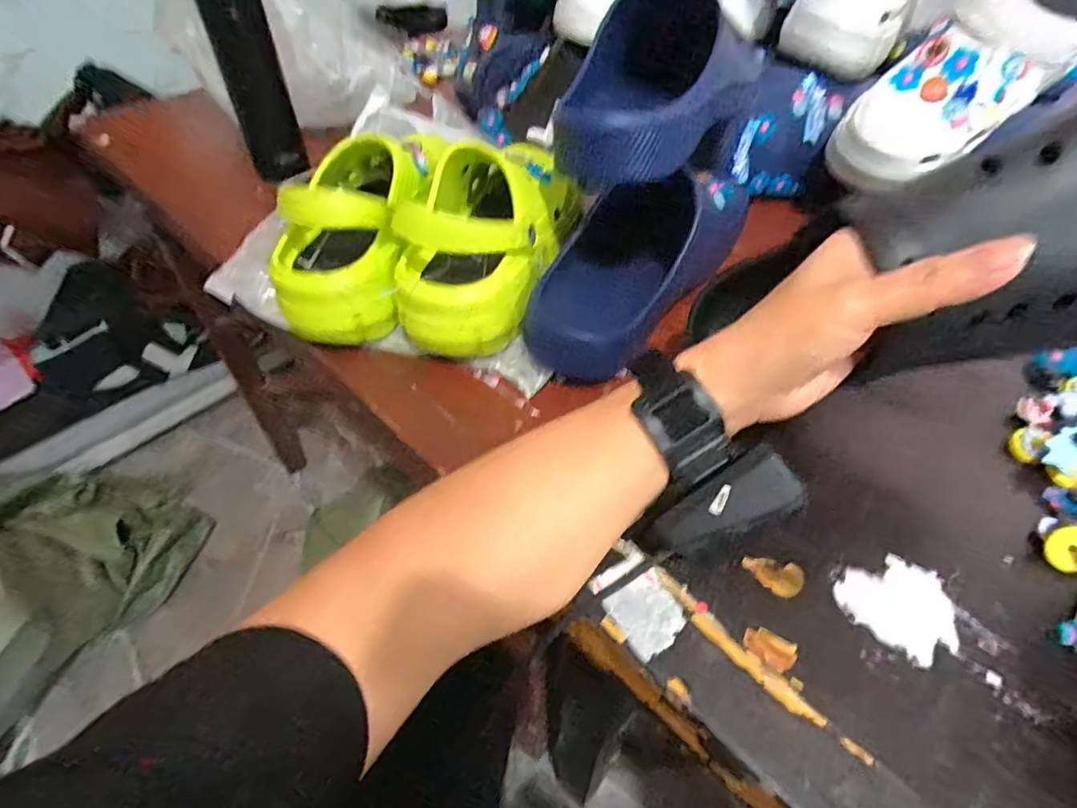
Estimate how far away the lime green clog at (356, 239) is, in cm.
45.9
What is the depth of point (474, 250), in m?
0.401
